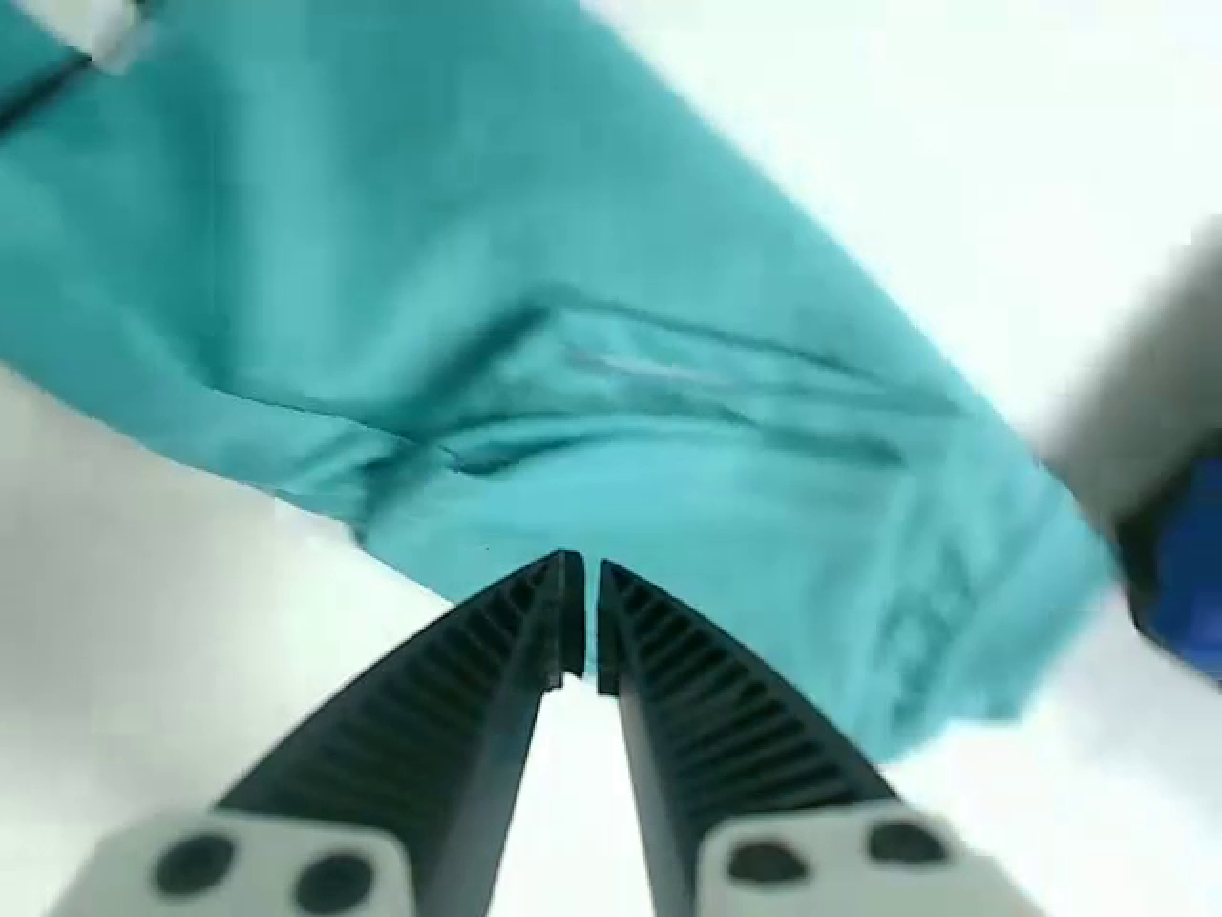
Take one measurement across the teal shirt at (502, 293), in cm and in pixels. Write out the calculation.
Physical size: about 27.9 cm
Edge pixels: (81, 82), (1093, 589)
Apparent size = sqrt((1093 - 81)^2 + (589 - 82)^2) = 1132 px
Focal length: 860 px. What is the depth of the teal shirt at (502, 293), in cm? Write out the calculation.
Distance from the camera = focal length * physical size / apparent size = 860 * 27.9 / 1132 = 21.2 cm
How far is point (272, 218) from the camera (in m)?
0.200
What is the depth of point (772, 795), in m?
0.085
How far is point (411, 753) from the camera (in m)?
0.090
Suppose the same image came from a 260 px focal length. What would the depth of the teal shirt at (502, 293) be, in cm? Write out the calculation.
Distance from the camera = focal length * physical size / apparent size = 260 * 27.9 / 1132 = 6.4 cm
